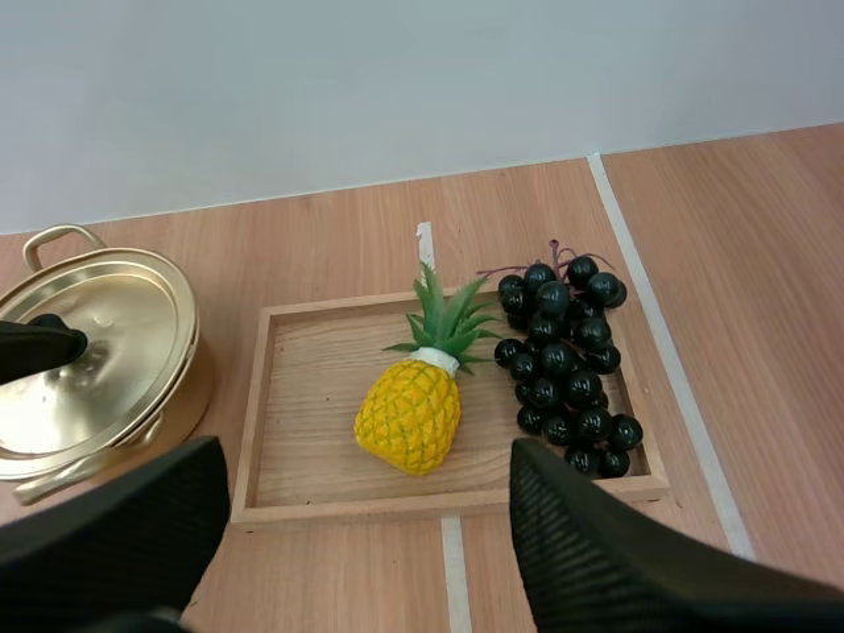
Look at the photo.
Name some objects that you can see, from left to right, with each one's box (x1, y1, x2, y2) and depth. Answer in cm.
- gold metal pot: [0, 224, 214, 505], 31.6 cm
- wooden tray: [232, 293, 669, 529], 38.1 cm
- yellow toy pineapple: [355, 264, 497, 475], 29.0 cm
- black grape bunch: [479, 240, 642, 477], 30.5 cm

